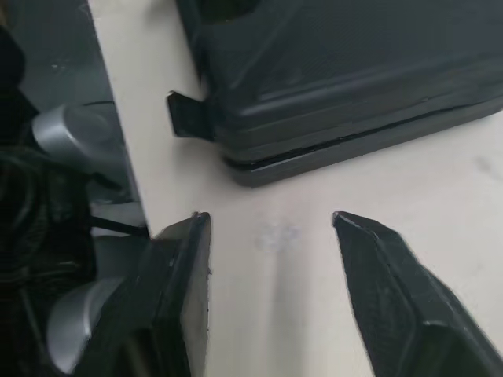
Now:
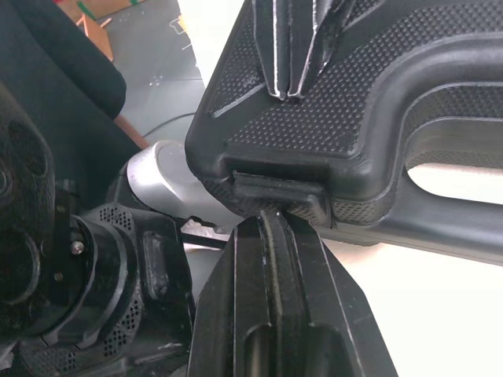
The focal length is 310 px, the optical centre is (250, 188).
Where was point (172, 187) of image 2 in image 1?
[78, 143]
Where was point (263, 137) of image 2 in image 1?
moved
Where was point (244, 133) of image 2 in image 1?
moved
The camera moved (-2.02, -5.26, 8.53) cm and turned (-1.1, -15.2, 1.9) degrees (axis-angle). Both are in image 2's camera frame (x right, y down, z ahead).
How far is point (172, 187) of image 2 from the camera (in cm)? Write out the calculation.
Match in image 1: (78, 143)
Lens distortion: small
Without the rotation = (78, 143) rotated by (1.1, 15.2, -1.9) degrees = (172, 146)
Disparity in y = 146 - 187 = -41 px
Pixels from centre = 146 - 188 = -42 px
Depth = (focal length · move down - pixels from centre · move ahead) / disparity = (310 · (-5.26) - (-42) · 8.53) / (-41) = (-1630.6 - (-358.26)) / (-41) = -1272.34 / (-41) = 31.0 cm
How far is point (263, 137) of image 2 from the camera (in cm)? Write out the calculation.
Match in image 1: it moved, so can't triangulate
Estimated depth ≈ 9.1 cm
